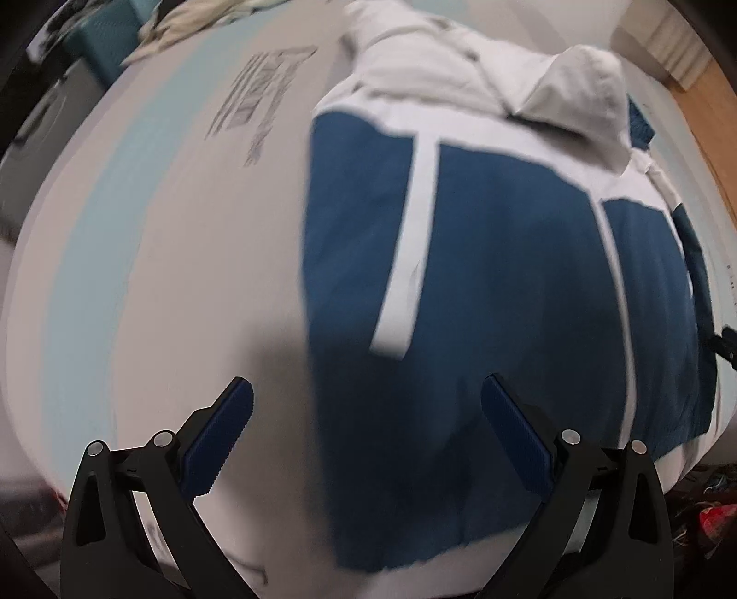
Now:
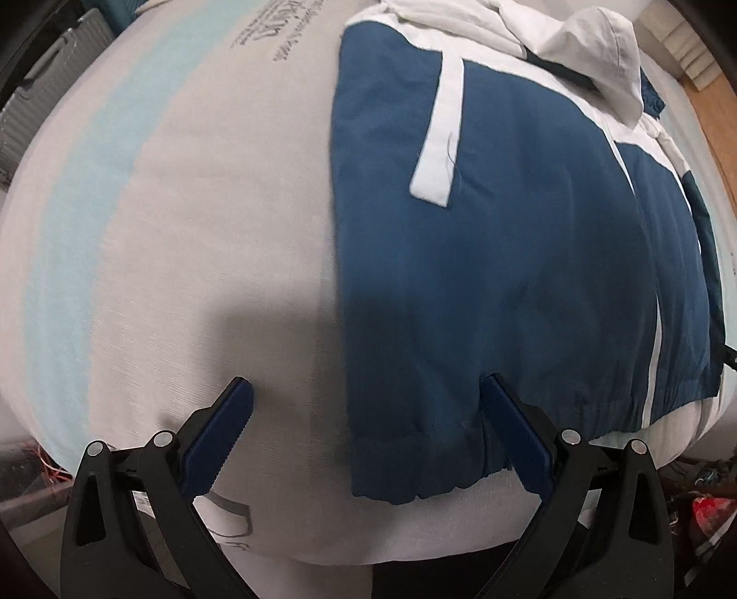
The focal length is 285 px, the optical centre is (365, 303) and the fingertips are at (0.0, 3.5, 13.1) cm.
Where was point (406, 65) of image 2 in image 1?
[377, 165]
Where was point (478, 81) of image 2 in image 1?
[452, 169]
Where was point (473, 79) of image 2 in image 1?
[447, 168]
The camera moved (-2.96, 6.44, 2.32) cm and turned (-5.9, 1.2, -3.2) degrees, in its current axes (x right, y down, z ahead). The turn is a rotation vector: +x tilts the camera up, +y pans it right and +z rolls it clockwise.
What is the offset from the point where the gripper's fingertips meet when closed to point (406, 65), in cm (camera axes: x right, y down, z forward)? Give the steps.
In image 1: (377, 165)
Lens distortion: too large to triangulate
Estimated depth ≈ 14.5 cm
Right of the camera ≈ 2.9 cm
Down from the camera ≈ -16.7 cm
Offset = (right, down, depth) - fingertips = (2.9, -16.7, 14.5) - (0.0, 3.5, 13.1) = (2.9, -20.2, 1.4) cm
Would closing now pinch that exact spot? no
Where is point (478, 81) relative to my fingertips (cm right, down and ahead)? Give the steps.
In image 1: (452, 169)
Lens distortion: too large to triangulate
Estimated depth ≈ 15.0 cm
Right of the camera ≈ 8.4 cm
Down from the camera ≈ -16.5 cm
Offset = (right, down, depth) - fingertips = (8.4, -16.5, 15.0) - (0.0, 3.5, 13.1) = (8.4, -20.0, 1.9) cm
Would closing now pinch that exact spot? no
